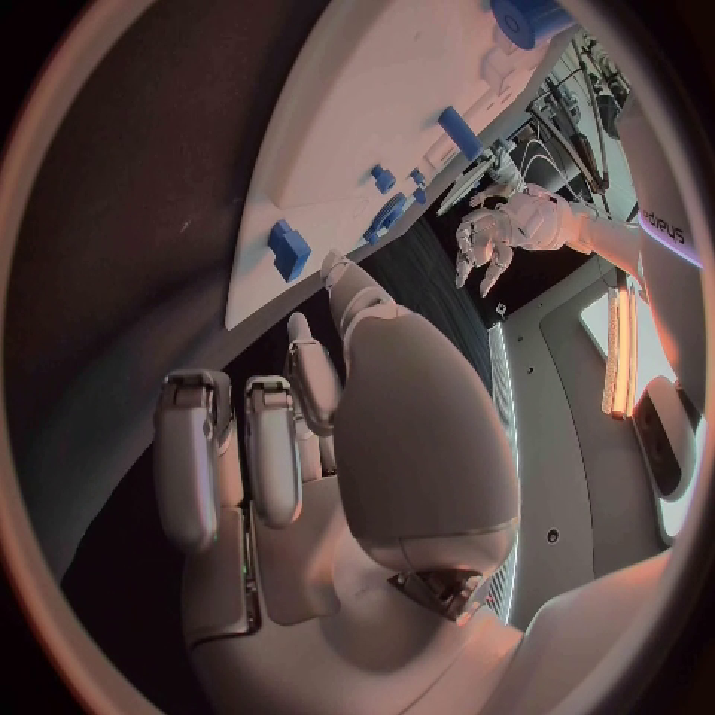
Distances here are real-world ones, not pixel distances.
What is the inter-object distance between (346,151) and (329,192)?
2.5 cm

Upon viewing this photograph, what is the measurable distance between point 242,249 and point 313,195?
0.05 metres

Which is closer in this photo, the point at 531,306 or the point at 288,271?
the point at 288,271

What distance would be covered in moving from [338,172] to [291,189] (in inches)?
1.27

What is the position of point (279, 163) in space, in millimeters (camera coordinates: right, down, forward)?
(-30, -65, 65)

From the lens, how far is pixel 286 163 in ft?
0.21

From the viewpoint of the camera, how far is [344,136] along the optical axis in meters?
0.07

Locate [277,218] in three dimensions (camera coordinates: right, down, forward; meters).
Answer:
(-0.045, -0.067, 0.105)

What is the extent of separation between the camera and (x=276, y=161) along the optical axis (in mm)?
65

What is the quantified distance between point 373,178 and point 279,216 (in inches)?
3.00

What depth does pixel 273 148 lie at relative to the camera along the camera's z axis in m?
0.06

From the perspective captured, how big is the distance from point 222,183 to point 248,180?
1.4 cm

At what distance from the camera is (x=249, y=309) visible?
18.1 centimetres

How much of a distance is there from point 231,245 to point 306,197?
50 mm

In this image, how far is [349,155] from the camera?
8.3cm

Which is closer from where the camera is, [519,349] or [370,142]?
[370,142]

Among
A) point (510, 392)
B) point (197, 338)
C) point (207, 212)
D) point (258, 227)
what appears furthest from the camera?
point (510, 392)

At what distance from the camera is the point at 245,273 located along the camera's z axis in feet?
0.41

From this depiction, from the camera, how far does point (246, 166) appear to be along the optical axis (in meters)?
0.07

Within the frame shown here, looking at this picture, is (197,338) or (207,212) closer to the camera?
(207,212)

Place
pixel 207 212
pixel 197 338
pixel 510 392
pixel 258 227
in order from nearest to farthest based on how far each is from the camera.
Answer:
pixel 207 212 < pixel 258 227 < pixel 197 338 < pixel 510 392

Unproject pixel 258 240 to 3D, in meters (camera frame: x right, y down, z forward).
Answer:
(-0.058, -0.057, 0.108)

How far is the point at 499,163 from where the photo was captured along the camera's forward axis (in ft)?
3.32
